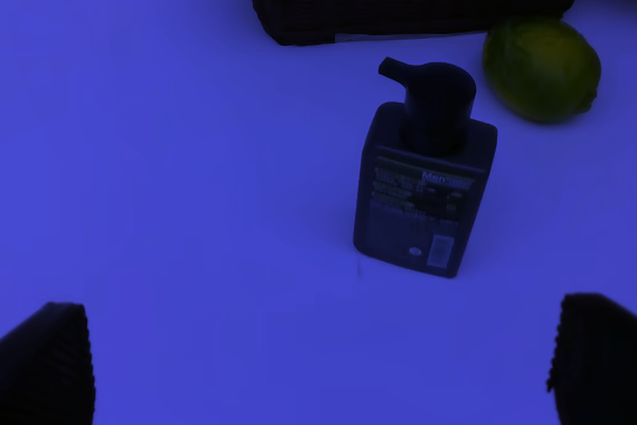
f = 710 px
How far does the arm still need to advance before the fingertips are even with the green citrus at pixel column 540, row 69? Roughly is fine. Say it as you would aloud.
thirteen inches
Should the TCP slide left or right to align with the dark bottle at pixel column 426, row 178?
right
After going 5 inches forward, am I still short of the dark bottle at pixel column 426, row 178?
yes
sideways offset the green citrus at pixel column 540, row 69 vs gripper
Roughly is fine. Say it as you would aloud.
right six inches
